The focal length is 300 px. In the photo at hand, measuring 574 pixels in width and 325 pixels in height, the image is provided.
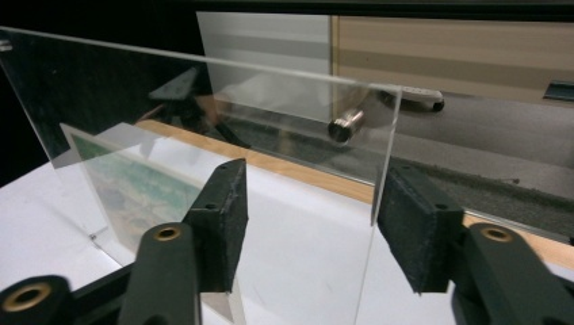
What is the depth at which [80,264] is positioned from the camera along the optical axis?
1.096 feet

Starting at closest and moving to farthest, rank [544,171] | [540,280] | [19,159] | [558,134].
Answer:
[540,280] < [19,159] < [544,171] < [558,134]

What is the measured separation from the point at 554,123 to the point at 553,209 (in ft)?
2.228

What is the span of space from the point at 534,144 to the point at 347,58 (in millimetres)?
1000

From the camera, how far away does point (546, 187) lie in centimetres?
119.8

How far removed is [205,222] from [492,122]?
6.234ft

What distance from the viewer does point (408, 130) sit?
1596 mm

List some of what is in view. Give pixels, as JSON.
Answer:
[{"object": "metal standoff", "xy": [344, 127]}]

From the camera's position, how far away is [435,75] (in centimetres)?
119.3

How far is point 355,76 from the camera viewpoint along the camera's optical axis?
1.367 m

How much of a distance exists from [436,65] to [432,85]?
0.087 metres

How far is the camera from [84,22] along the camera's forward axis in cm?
112.6

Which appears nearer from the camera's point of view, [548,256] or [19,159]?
[548,256]

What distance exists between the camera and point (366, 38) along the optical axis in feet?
4.068

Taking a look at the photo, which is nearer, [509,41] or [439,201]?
[439,201]

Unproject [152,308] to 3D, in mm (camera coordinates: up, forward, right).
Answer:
(-24, 47, -22)

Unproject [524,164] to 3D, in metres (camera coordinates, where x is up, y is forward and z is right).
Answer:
(-0.011, 1.309, 1.068)

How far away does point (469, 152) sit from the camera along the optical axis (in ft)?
4.623
